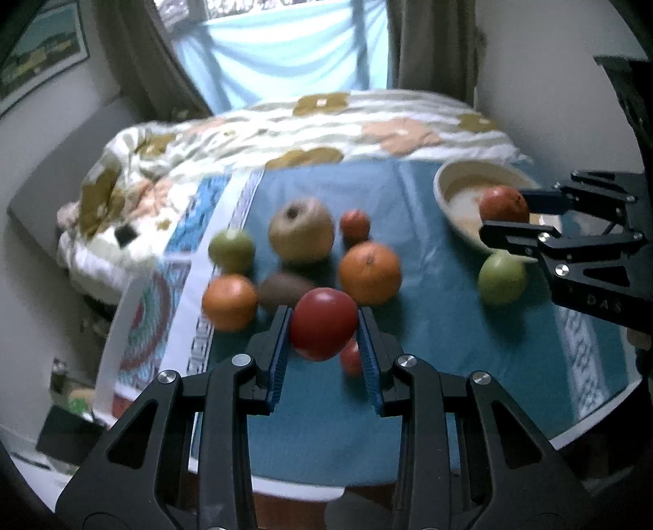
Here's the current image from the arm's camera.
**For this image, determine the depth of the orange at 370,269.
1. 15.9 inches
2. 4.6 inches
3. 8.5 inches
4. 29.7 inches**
3.

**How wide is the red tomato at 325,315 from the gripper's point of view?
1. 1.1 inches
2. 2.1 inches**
1.

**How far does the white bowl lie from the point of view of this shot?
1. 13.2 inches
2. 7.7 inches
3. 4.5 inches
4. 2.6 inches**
1.

